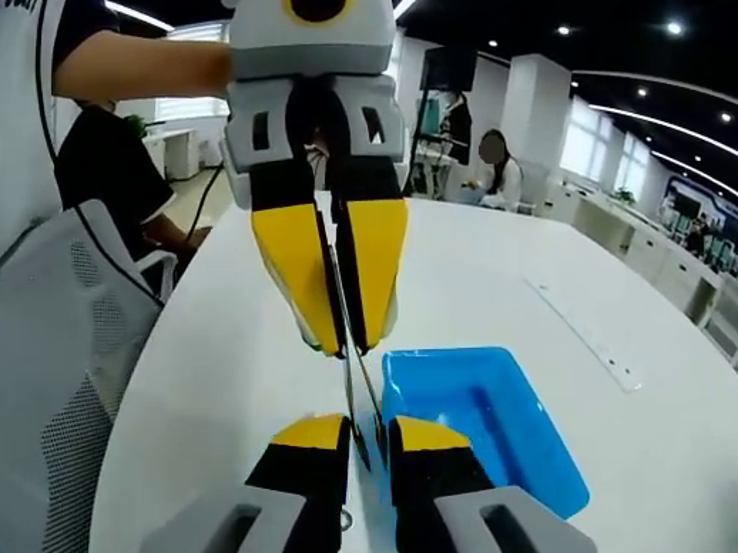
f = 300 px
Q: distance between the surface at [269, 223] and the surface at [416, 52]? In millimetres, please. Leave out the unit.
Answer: 4753
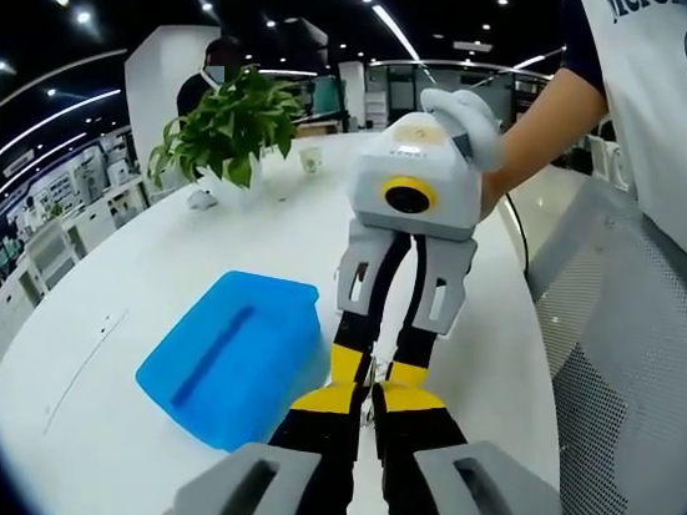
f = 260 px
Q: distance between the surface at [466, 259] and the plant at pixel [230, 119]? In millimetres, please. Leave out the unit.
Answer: 508
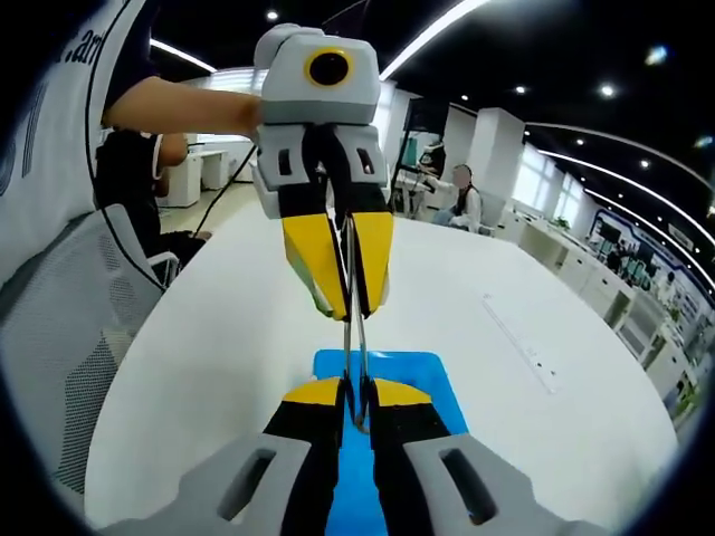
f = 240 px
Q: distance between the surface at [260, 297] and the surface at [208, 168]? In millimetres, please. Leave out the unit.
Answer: 3948
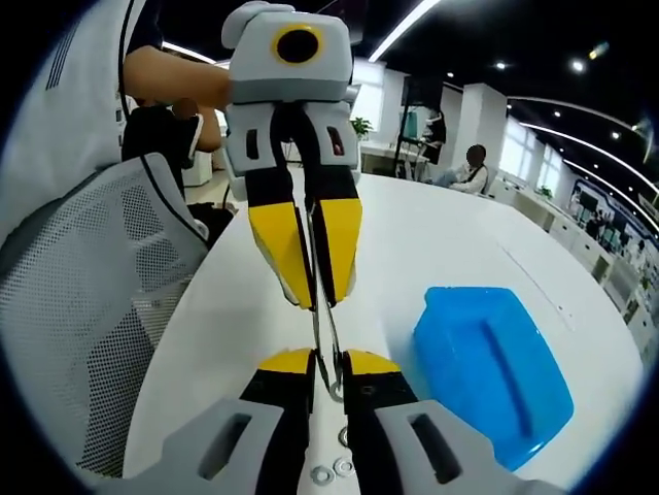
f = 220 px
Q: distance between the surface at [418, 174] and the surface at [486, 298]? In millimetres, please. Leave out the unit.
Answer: 2334
